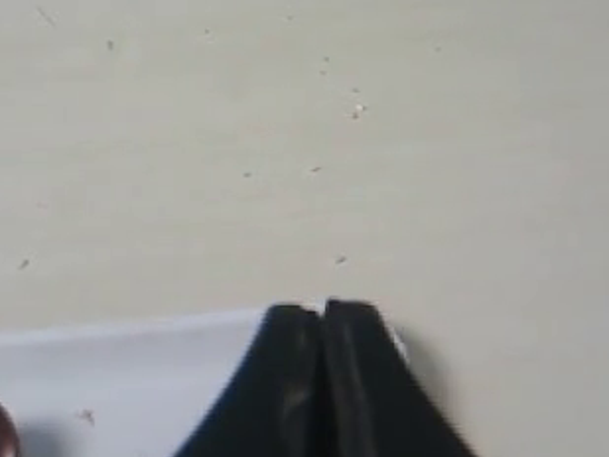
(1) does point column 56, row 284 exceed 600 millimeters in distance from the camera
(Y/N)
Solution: N.
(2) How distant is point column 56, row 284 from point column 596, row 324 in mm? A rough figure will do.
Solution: Approximately 203 millimeters.
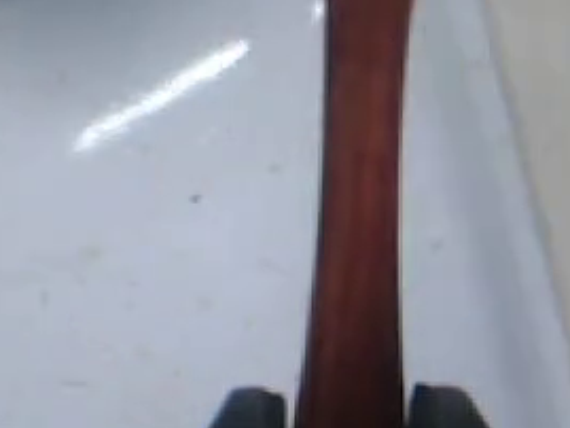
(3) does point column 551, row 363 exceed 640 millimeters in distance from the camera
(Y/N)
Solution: N.
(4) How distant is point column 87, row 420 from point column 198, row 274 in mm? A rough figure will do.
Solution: Approximately 50 millimeters.
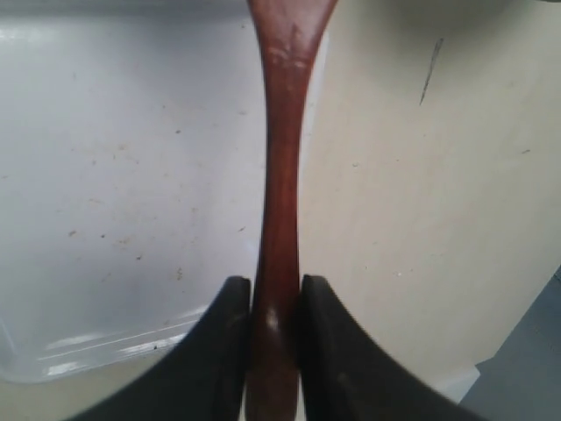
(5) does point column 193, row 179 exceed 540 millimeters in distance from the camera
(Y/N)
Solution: N.
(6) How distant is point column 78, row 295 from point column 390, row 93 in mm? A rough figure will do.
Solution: Approximately 231 millimeters.
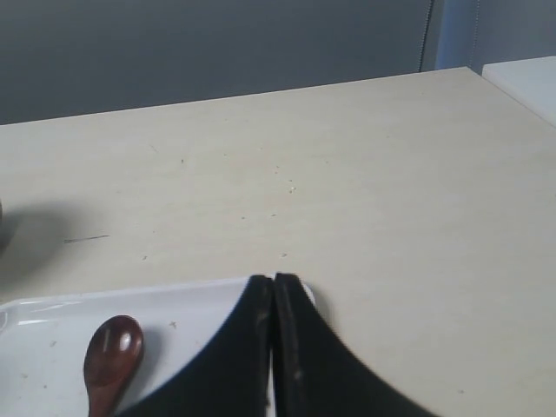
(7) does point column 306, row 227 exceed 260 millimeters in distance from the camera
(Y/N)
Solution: Y.
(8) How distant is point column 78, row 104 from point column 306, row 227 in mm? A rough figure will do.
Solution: Approximately 689 millimeters.
